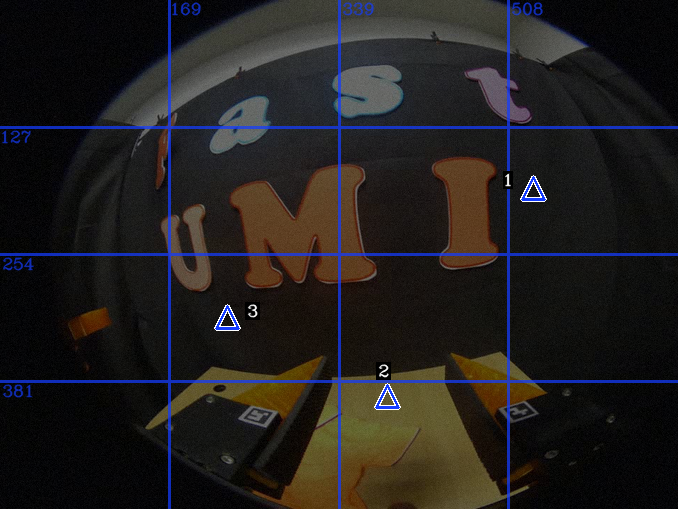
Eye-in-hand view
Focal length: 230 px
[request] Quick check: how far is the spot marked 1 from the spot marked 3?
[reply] About 0.984 m, straight-line.
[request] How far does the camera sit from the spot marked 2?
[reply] I'd say 0.492 m.
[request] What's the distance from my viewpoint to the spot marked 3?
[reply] 0.638 m or so.
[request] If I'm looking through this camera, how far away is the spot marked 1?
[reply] 0.396 m, roughly.
